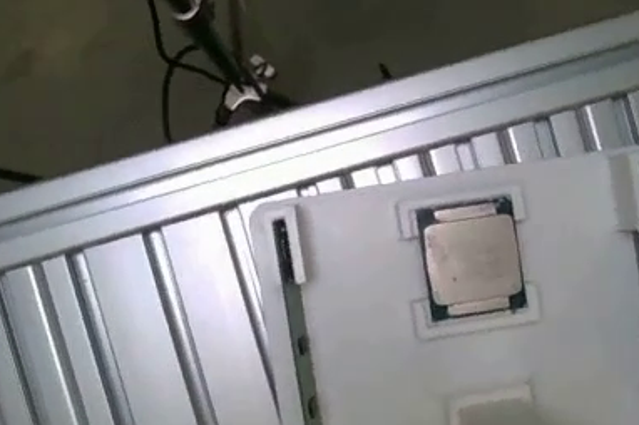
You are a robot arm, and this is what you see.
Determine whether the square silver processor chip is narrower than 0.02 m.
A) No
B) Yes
A
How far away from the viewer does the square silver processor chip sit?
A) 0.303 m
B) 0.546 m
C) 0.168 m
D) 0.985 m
A
